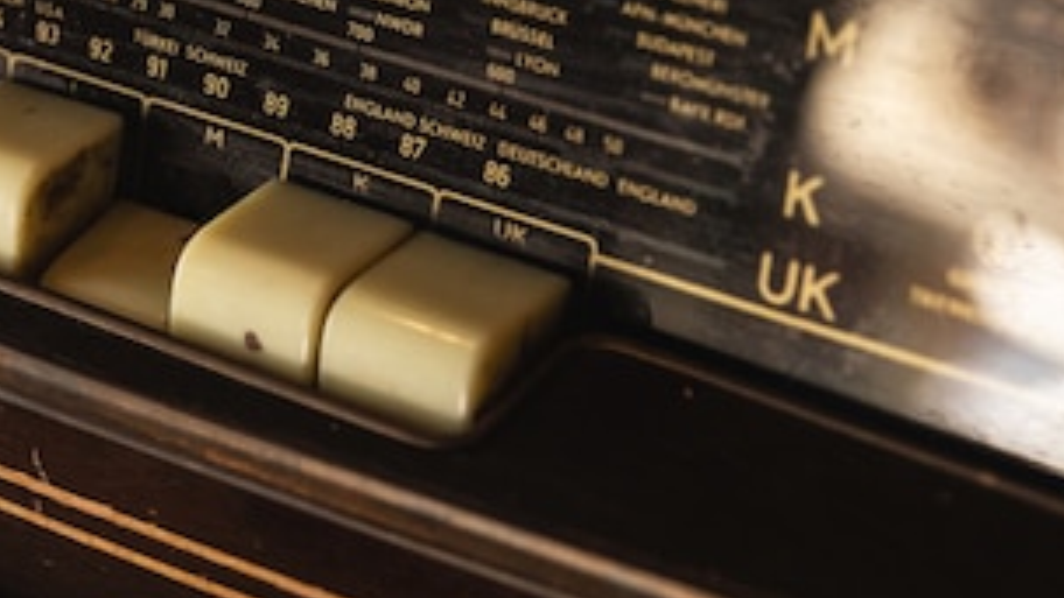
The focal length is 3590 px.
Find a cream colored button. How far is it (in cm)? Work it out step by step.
Pixel: (432, 333)
Opposite edges: (320, 386), (554, 274)
Size in pixels = sqrt((554 - 320)^2 + (386 - 274)^2) = 259 px
Physical size ≈ 2.7 cm
Depth = focal length * physical size / size in pixels = 3590 * 2.7 / 259 = 37.4 cm
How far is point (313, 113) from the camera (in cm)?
39.5
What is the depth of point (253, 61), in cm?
39.7
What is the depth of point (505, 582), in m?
0.363
